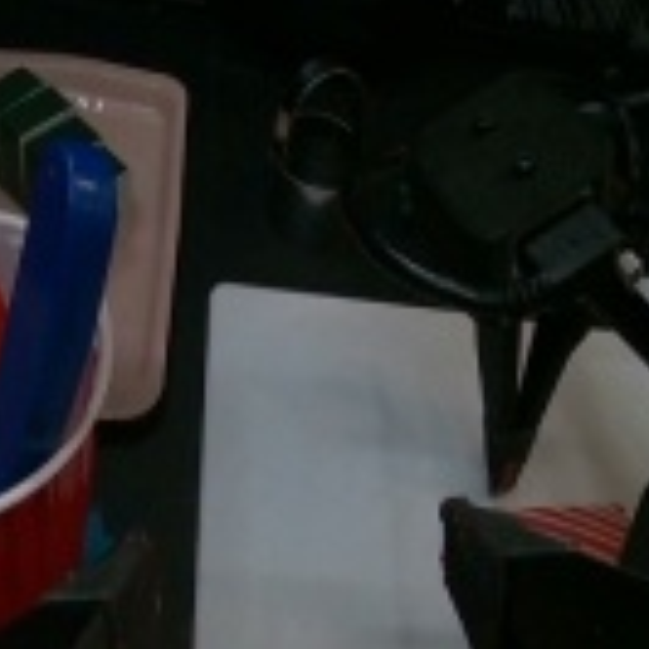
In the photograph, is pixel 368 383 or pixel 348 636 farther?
pixel 368 383

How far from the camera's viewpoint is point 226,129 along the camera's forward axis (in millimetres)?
487

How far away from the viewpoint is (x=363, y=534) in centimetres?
33.8

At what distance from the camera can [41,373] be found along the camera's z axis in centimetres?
20.0

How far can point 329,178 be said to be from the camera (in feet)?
1.427

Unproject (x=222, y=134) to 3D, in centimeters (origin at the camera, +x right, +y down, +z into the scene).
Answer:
(-6.4, -8.7, 48.2)

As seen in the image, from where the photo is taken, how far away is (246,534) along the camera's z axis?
1.073 ft

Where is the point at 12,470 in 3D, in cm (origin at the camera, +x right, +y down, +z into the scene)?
(-8.9, 3.1, 21.1)

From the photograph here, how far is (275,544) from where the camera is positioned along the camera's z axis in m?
0.327

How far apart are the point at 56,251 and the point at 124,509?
160mm

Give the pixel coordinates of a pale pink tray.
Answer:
(139, 182)

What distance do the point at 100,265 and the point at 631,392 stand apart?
0.320 m

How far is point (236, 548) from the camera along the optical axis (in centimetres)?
32.2

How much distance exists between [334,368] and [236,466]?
0.069m

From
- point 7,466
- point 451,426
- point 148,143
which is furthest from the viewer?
point 148,143

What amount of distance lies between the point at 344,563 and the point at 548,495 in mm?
109

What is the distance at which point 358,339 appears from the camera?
1.320 feet

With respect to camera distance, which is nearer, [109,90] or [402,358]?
[402,358]
